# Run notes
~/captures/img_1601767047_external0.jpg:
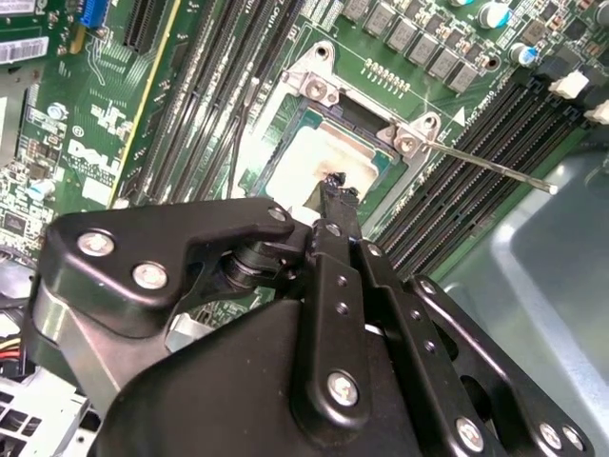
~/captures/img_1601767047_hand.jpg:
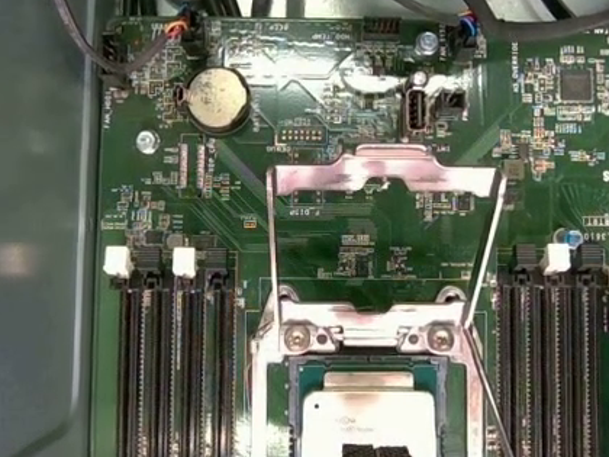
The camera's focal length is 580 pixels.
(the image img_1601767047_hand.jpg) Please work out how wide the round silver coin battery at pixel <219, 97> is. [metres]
~0.022 m.
